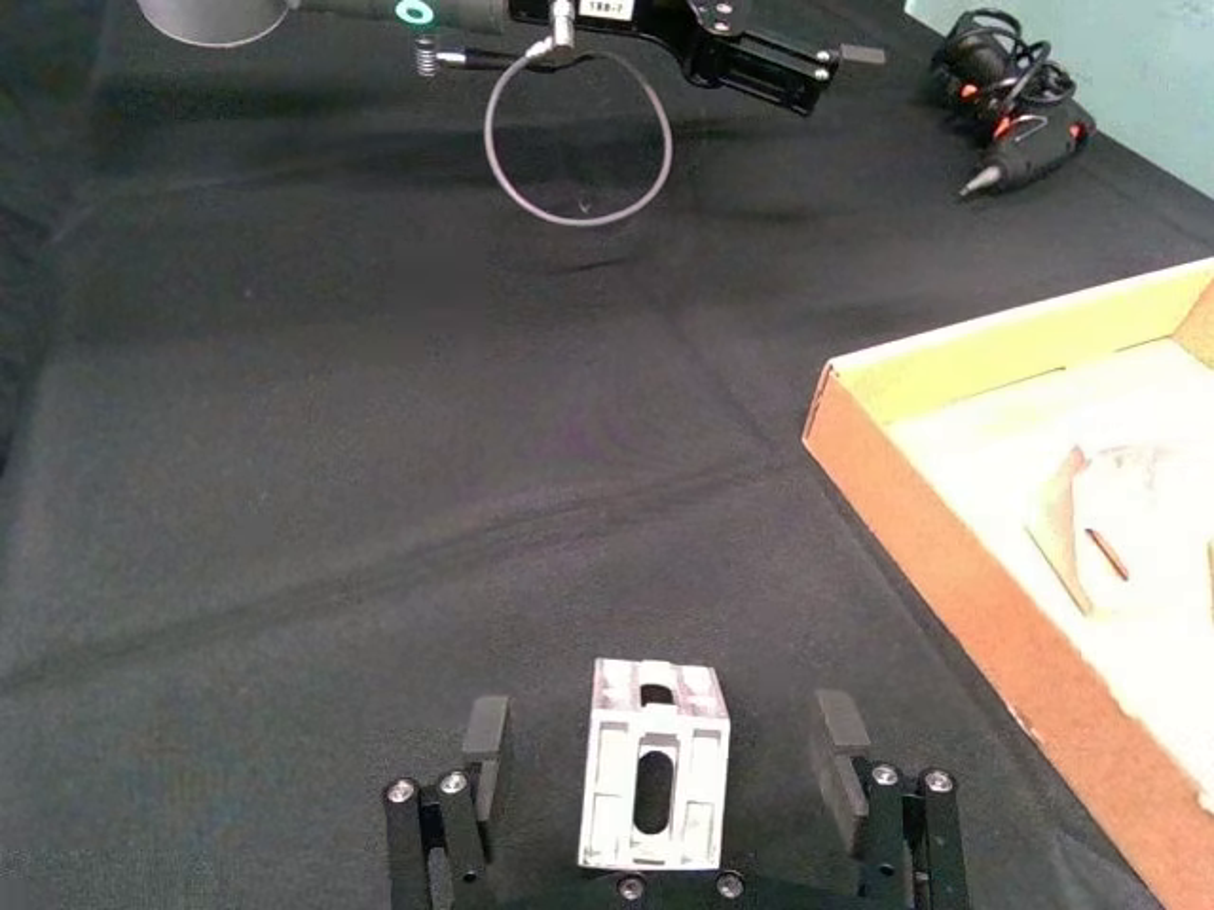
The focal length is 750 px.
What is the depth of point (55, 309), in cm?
30.5
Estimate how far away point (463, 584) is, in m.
0.234
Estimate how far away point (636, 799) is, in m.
0.183
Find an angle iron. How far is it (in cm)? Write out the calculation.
Location: (655, 797)
Opposite edges: (586, 761), (726, 773)
Size in the image = sqrt((726 - 586)**2 + (773 - 761)**2) = 141 px
Actual size ~ 3.4 cm
Depth = focal length * actual size / size in the image = 750 * 3.4 / 141 = 18.1 cm
